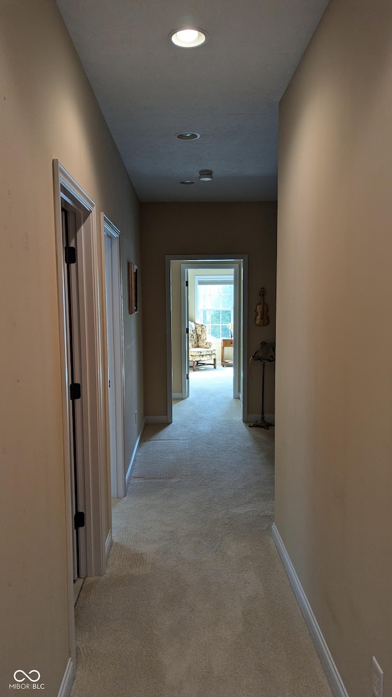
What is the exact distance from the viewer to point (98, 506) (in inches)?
98.7

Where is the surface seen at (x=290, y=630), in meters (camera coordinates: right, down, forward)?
(0.42, 1.26, 2.08)

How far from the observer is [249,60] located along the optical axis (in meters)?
2.17

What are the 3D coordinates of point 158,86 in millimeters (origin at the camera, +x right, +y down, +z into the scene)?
(-193, -1360, 2426)

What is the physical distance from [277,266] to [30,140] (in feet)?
5.45

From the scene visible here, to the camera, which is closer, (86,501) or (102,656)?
(102,656)

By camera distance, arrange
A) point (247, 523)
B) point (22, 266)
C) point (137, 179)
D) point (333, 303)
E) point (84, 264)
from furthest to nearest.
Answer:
point (137, 179) > point (247, 523) > point (84, 264) > point (333, 303) > point (22, 266)

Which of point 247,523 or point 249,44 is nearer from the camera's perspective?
point 249,44

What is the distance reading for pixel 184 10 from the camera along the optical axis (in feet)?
5.85

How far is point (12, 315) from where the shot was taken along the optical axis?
4.00ft

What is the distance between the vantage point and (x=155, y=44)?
6.63 feet

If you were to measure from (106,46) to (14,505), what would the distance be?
190 centimetres

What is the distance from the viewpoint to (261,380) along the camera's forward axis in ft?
18.2

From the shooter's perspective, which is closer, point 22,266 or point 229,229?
point 22,266

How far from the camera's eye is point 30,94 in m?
1.38

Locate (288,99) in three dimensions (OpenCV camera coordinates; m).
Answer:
(0.48, -1.29, 2.42)

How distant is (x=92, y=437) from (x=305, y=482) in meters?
1.09

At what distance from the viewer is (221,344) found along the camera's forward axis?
10.4 m

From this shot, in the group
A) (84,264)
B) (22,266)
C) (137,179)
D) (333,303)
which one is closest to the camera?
(22,266)

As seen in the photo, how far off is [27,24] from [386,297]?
130 cm

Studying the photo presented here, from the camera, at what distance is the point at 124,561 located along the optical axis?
8.78 feet

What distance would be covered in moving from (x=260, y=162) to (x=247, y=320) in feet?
6.71

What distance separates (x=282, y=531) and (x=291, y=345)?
1.10 m
